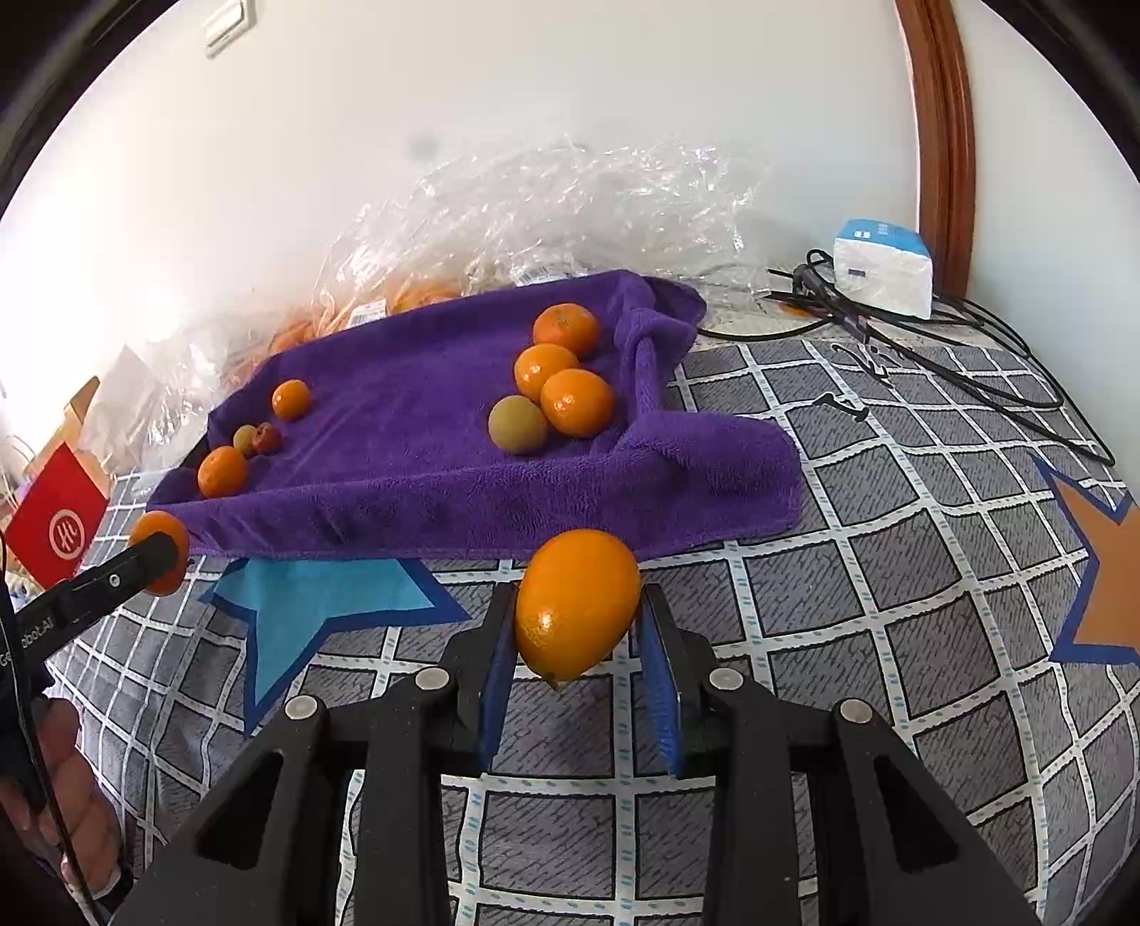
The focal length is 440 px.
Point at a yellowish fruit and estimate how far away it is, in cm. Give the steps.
Pixel: (579, 590)
Opposite edges: (539, 675), (609, 535)
Span in pixels = sqrt((609 - 539)**2 + (675 - 535)**2) = 157 px
Physical span ~ 4.0 cm
Distance from the camera = focal length * physical span / span in pixels = 440 * 4.0 / 157 = 11.2 cm
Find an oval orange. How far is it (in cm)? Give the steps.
Pixel: (540, 361)
Opposite edges: (518, 388), (562, 347)
Span in pixels = sqrt((562 - 518)**2 + (388 - 347)**2) = 60 px
Physical span ~ 3.1 cm
Distance from the camera = focal length * physical span / span in pixels = 440 * 3.1 / 60 = 22.7 cm
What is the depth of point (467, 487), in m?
0.151
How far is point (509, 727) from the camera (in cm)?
11.8
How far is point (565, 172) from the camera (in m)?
0.335
